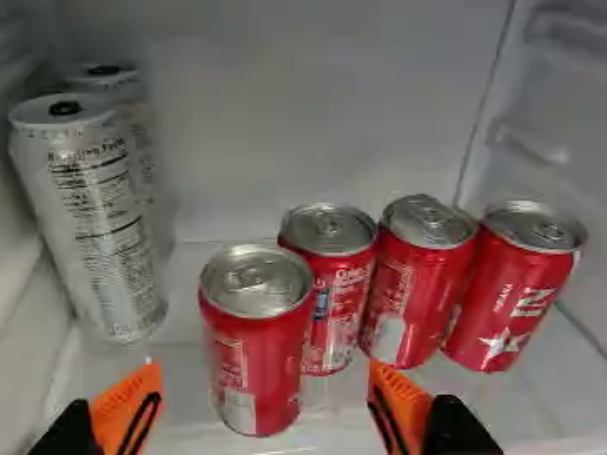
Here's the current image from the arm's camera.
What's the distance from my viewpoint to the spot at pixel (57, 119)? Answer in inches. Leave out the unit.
8.1
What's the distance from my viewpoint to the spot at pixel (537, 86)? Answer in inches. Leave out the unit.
14.5
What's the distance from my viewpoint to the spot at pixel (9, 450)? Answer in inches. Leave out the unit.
7.2
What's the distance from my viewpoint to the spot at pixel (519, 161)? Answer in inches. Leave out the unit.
15.1
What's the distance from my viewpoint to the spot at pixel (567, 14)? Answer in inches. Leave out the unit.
13.4
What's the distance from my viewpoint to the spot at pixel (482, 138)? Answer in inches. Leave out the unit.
16.3
